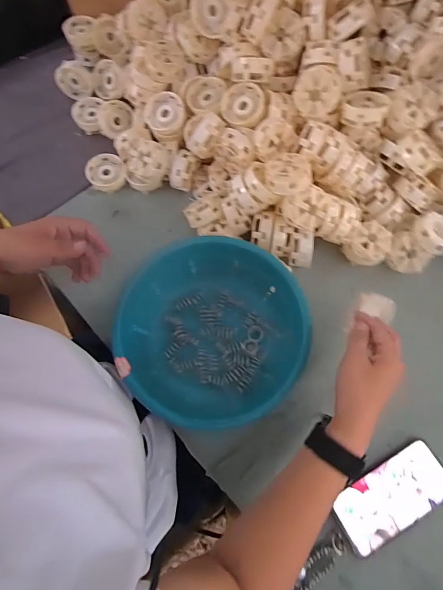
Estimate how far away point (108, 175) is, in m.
0.626
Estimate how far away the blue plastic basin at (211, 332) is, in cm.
51.6
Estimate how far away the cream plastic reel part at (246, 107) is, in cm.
56.1
